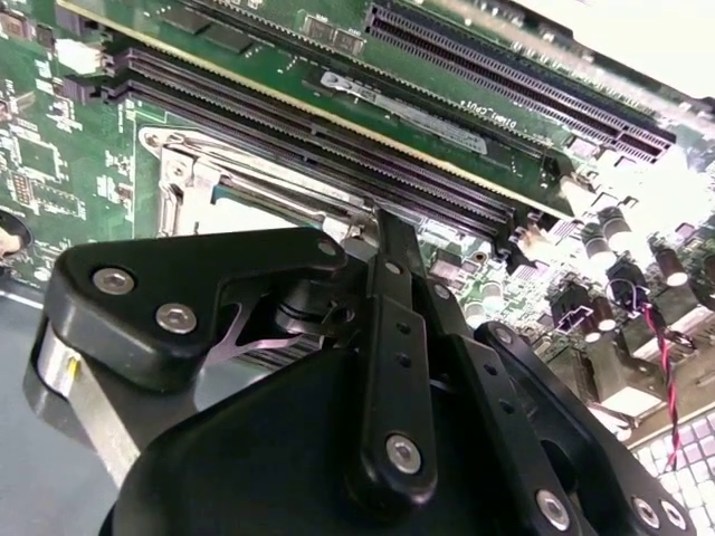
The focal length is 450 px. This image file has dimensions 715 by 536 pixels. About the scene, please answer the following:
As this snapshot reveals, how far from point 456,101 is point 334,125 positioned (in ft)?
0.124

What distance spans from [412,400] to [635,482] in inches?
1.89

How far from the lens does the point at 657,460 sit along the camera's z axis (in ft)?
0.523

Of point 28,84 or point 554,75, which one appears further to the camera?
point 28,84

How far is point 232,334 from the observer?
9.6 cm

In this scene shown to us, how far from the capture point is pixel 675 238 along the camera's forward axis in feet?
0.487

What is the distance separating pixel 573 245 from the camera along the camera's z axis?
15.7cm

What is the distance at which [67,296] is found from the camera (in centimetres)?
6.7

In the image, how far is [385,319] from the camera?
0.090 m

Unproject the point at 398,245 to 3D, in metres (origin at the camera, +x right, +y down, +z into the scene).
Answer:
(0.013, -0.006, 0.135)

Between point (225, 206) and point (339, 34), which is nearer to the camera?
point (339, 34)

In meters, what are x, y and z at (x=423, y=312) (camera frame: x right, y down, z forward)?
(0.018, 0.012, 0.114)

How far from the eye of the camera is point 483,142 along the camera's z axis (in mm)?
123

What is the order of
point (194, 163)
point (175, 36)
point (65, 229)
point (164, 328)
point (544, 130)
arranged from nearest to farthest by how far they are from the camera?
point (164, 328)
point (175, 36)
point (544, 130)
point (194, 163)
point (65, 229)

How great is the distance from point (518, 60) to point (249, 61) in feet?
0.230

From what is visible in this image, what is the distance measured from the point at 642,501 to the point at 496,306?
0.315 feet

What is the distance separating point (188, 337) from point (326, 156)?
9.1cm

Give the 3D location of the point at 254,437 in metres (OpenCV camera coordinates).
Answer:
(-0.014, 0.024, 0.063)

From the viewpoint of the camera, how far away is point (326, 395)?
0.075 metres

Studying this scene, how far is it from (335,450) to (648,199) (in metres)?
0.132

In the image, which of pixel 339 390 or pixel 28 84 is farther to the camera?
pixel 28 84

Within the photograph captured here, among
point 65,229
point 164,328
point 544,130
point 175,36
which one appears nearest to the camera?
point 164,328

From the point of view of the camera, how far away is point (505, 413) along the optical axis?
0.080 metres
